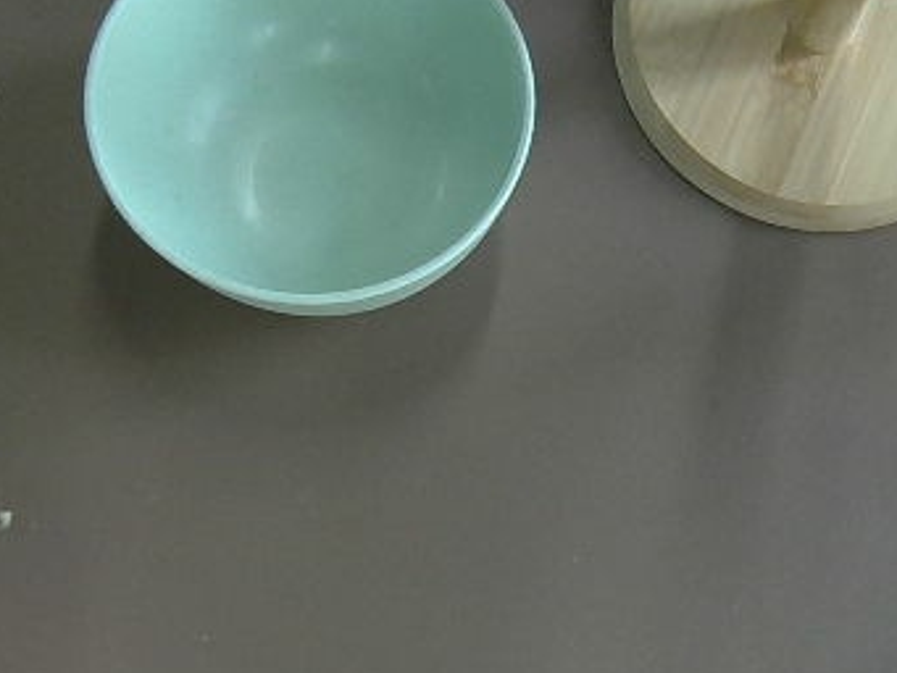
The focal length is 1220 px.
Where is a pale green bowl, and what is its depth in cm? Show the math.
Location: (306, 93)
Edges: (114, 7), (504, 202)
Size in pixels = sqrt((504 - 114)^2 + (202 - 7)^2) = 436 px
Actual size: about 13.3 cm
Distance = focal length * actual size / size in pixels = 1220 * 13.3 / 436 = 37.2 cm
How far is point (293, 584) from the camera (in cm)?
39.3
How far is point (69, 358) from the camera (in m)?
0.403
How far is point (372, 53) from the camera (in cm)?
40.8
